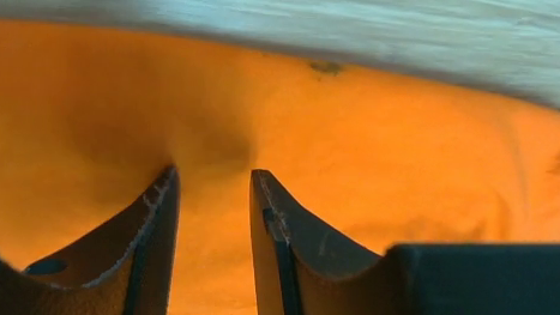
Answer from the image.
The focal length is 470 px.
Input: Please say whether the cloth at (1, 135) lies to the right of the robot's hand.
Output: nope
